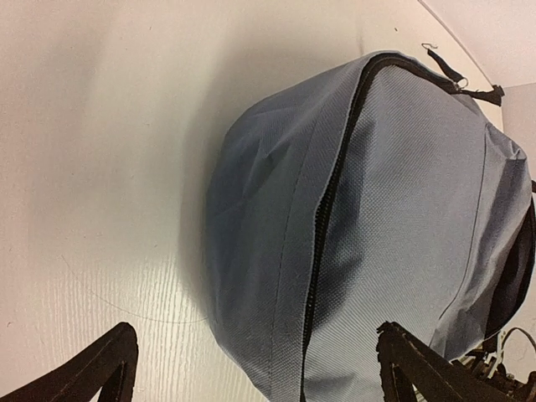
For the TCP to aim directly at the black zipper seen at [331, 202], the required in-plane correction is 0.028 metres right and 0.036 metres up.
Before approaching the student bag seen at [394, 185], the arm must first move 0.061 metres right and 0.039 metres up.
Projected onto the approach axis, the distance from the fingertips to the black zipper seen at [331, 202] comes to 0.039 metres.
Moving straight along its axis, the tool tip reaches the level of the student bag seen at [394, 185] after 0.050 metres.
